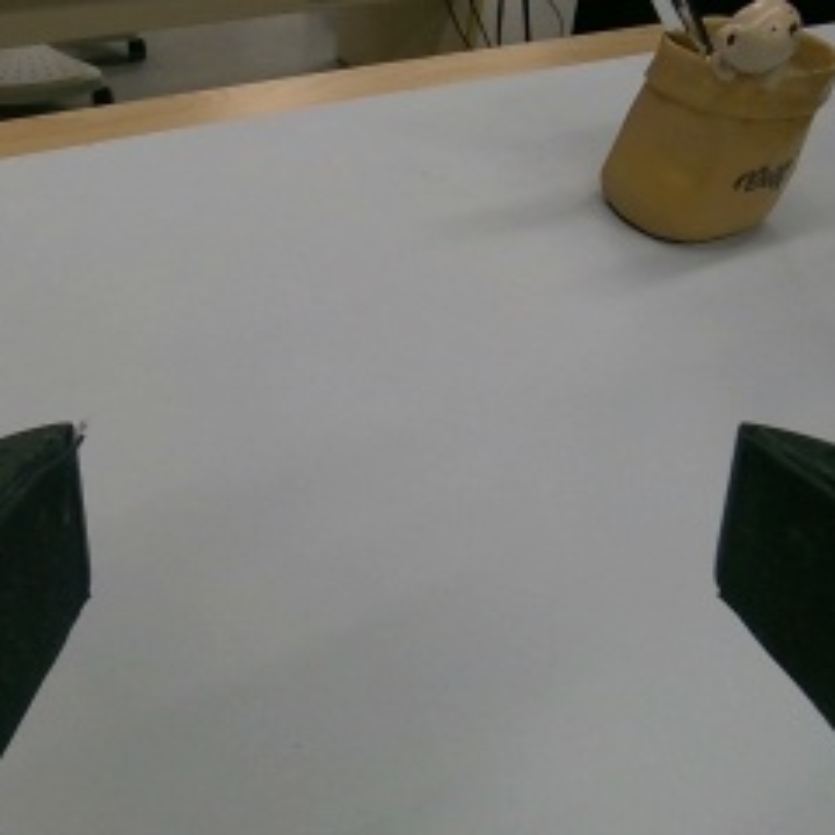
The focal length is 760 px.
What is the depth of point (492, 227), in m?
0.357
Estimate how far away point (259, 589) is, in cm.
21.2
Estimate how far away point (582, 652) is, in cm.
20.2
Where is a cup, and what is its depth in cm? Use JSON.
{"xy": [714, 147], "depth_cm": 32.0}
